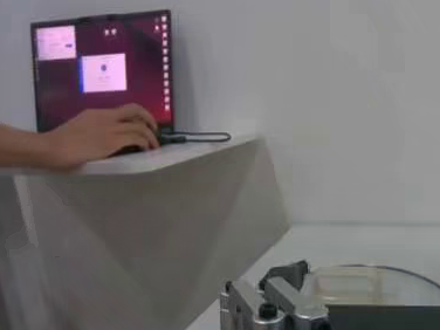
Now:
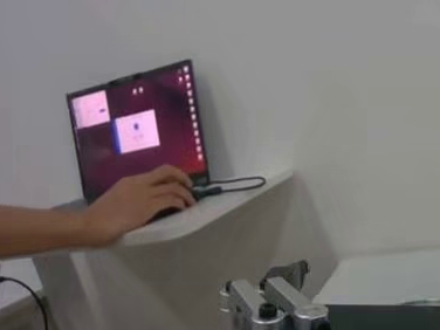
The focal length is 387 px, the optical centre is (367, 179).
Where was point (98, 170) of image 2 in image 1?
[57, 105]
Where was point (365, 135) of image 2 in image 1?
[333, 109]
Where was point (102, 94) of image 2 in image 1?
[70, 29]
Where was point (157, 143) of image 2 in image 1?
[124, 88]
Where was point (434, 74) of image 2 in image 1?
[404, 62]
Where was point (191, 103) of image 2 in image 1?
[165, 53]
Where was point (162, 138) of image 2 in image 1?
[129, 84]
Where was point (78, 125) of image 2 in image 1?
[40, 57]
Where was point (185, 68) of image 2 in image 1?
[163, 17]
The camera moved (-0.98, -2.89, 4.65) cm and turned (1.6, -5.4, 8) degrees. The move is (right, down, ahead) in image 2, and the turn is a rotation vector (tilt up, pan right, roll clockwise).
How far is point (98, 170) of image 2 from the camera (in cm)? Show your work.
In image 1: (57, 105)
Lens distortion: too large to triangulate
Estimated depth ≈ 95.4 cm
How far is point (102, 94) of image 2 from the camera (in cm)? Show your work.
In image 1: (70, 29)
Lens distortion: small
With the camera's turn undone = (70, 29) rotated by (-1.6, 5.4, -8) degrees = (111, 88)
Parallax in x = 111 − 102 = 9 px, too small to triangulate
Estimated depth ≈ 93.5 cm
